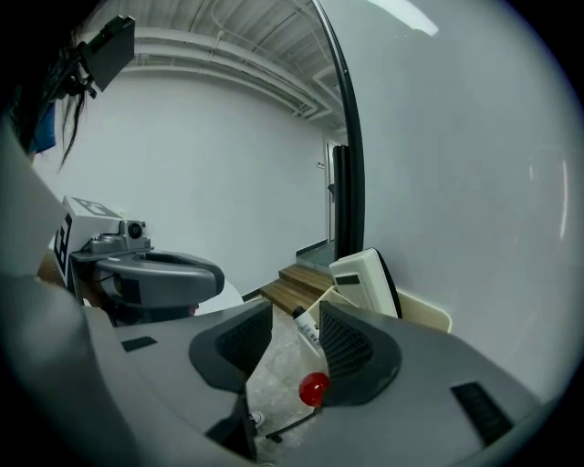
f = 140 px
please estimate depth for point (257, 248)
Use feet. Digits only.
5.3
Point (280, 155) vs point (202, 202): is the first one farther from the camera?
Yep
Measure point (268, 201) to point (217, 158), straight line. Use feet. Digits only.
2.4
Looking at this photo, what's the depth of point (242, 211), in feet? Digits only.
4.7
depth of point (218, 159)
Use feet. Digits only.
3.8
is the camera less than 7 ft away from point (217, 158)
Yep
What's the as-the-crow-flies distance from point (202, 202) to point (257, 248), in feet? Digits only.
2.6
Depth reading at point (268, 201), in feet? Digits only.
5.4
